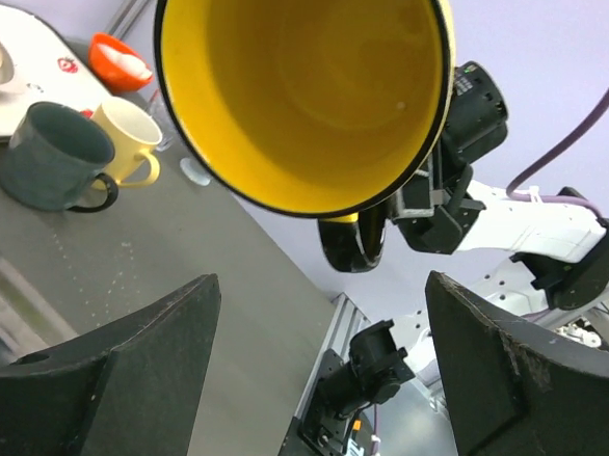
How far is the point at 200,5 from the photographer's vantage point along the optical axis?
12.9cm

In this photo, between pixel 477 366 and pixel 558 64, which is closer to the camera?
pixel 477 366

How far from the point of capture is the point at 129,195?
0.586 metres

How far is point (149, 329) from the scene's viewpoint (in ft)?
0.307

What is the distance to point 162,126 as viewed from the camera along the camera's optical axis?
703 millimetres

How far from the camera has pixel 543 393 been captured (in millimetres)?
67

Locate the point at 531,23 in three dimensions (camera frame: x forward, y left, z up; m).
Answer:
(0.640, -0.367, 0.332)

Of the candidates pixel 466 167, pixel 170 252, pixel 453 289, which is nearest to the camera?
pixel 453 289

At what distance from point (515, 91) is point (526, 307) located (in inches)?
15.55

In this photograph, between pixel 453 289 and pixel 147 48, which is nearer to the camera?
pixel 453 289

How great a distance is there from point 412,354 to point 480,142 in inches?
12.17

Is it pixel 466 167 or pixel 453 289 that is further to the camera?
pixel 466 167

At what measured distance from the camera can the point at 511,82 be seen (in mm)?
677

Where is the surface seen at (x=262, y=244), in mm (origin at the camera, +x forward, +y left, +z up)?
(783, 80, -32)

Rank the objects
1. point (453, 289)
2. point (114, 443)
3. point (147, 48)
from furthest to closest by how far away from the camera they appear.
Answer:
point (147, 48)
point (453, 289)
point (114, 443)

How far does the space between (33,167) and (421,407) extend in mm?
782

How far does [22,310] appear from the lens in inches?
14.48

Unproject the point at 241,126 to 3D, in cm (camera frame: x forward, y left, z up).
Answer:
(15.2, 2.3, 3.8)

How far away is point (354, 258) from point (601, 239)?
0.414 m

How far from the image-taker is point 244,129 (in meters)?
0.152

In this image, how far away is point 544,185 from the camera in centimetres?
73.4

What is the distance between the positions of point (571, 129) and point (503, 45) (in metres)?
0.190

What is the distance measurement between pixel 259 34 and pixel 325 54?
0.029 m
